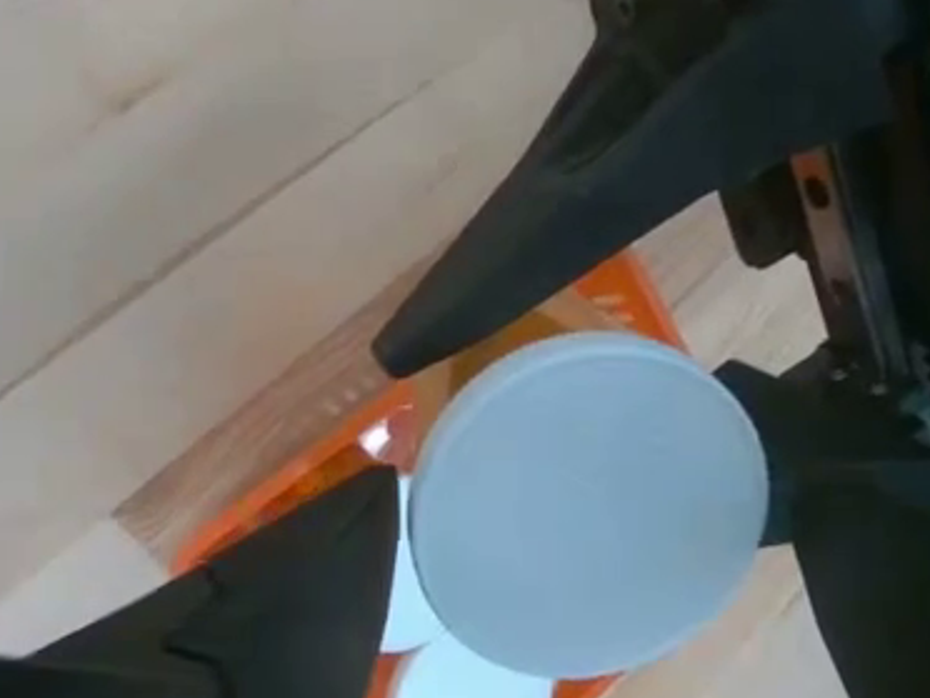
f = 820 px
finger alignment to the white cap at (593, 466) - Left by 0.1 inches and up by 0.3 inches
